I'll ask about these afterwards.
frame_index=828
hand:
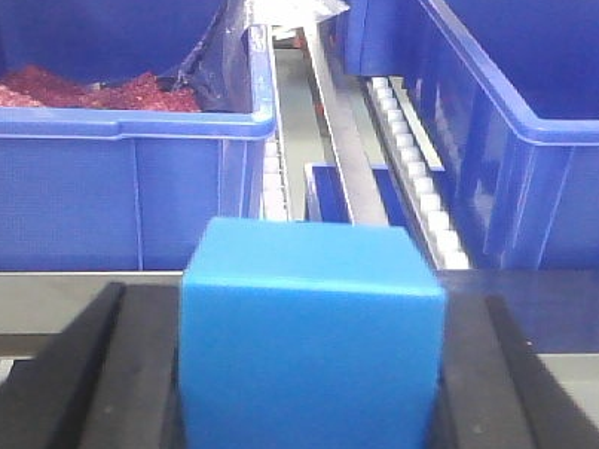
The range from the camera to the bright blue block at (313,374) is 3.8 inches.
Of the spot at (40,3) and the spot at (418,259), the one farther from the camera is the spot at (40,3).
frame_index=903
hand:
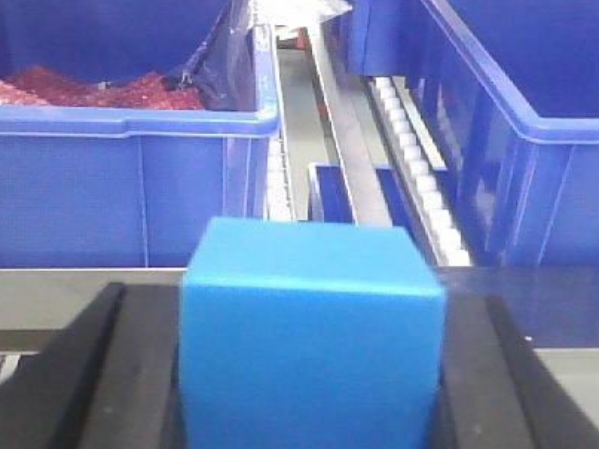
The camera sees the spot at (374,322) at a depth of 3.6 inches.
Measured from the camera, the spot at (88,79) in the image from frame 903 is 38.6 inches away.
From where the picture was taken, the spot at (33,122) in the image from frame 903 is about 20.9 inches away.
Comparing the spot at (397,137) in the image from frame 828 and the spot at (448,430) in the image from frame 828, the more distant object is the spot at (397,137) in the image from frame 828.
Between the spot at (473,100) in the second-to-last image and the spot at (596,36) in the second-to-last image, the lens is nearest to the spot at (473,100) in the second-to-last image.
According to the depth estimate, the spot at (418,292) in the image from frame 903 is 3.6 inches from the camera.
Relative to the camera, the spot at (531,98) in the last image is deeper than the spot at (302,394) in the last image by 37.6 inches.
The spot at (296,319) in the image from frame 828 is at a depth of 3.6 inches.
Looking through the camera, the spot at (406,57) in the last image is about 41.0 inches away.
